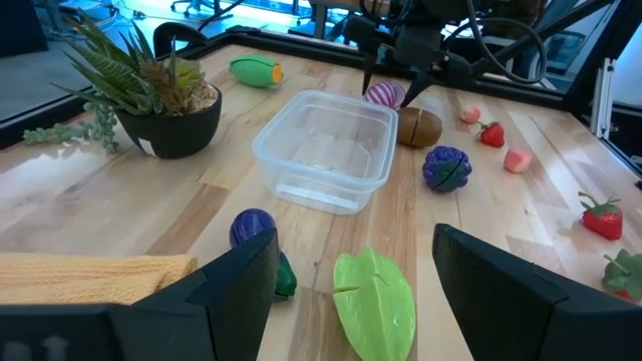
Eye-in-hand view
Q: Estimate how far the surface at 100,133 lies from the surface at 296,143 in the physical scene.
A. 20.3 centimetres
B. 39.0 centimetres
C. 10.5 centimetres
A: A
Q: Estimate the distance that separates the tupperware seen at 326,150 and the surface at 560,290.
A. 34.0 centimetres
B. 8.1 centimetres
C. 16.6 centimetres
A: A
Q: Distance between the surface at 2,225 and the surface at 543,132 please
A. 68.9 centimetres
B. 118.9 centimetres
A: A
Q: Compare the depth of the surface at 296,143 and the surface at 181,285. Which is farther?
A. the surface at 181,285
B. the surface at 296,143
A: B
